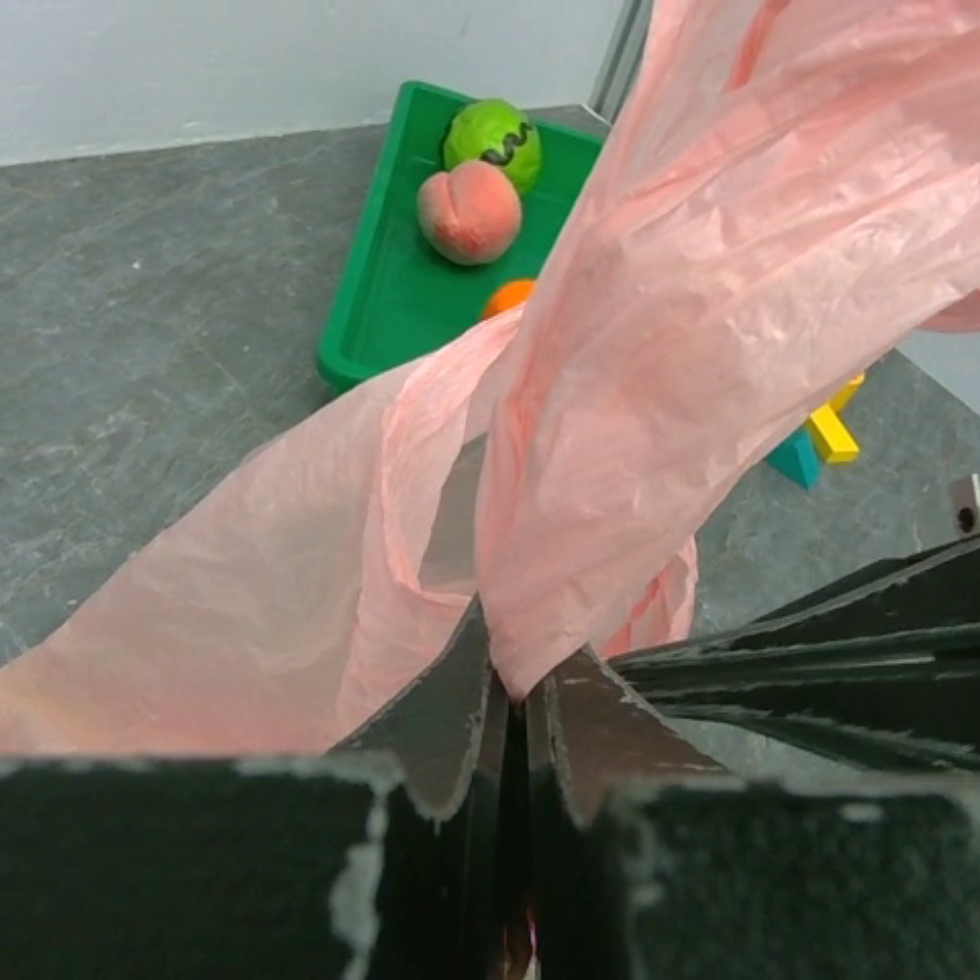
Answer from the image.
**Question:** Which direction of camera yaw, right or left, would take the plastic bag near (876,154) farther from the middle of the image?
(A) right
(B) left
**Answer:** B

**Question:** Which way, left or right, is the correct direction to pan the camera to centre the plastic bag near (876,154)?
(A) right
(B) left
**Answer:** A

